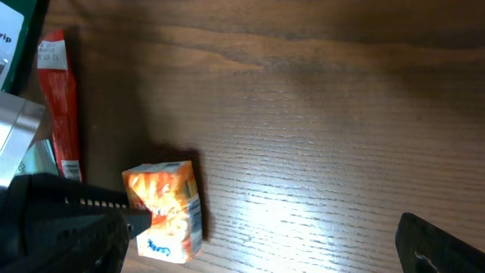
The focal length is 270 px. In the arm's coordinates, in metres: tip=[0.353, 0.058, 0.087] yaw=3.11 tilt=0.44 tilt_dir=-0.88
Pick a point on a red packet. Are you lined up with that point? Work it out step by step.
Red packet: at (55, 72)
Where the gripper would land: (301, 175)
Offset right in the image ≈ -0.214 m
Offset up in the image ≈ 0.078 m
Image right, in the arm's axes = (cos(yaw), sin(yaw)) = (cos(3.11), sin(3.11)) = (-1.000, 0.032)
Image up, in the arm's axes = (-sin(yaw), cos(yaw)) = (-0.032, -1.000)
Move = offset right × image right + offset up × image up = -0.214 × (-1.000, 0.032) + 0.078 × (-0.032, -1.000) = (0.212, -0.085) m
New position = tip + move = (0.353, 0.058) + (0.212, -0.085) = (0.565, -0.027) m
Length of the move = √(0.212² + (-0.085)²) = 0.228 m
Lined up (within 0.02 m)? 0.228 ≥ 0.02, so no
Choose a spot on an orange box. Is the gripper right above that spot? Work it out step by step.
Orange box: at (160, 183)
Where the gripper would land: (301, 175)
Offset right in the image ≈ -0.099 m
Offset up in the image ≈ -0.007 m
Image right, in the arm's axes = (cos(yaw), sin(yaw)) = (cos(3.11), sin(3.11)) = (-1.000, 0.032)
Image up, in the arm's axes = (-sin(yaw), cos(yaw)) = (-0.032, -1.000)
Move = offset right × image right + offset up × image up = -0.099 × (-1.000, 0.032) + (-0.007) × (-0.032, -1.000) = (0.099, 0.004) m
New position = tip + move = (0.353, 0.058) + (0.099, 0.004) = (0.452, 0.062) m
Length of the move = √(0.099² + 0.004²) = 0.099 m
Lined up (within 0.02 m)? 0.099 ≥ 0.02, so no
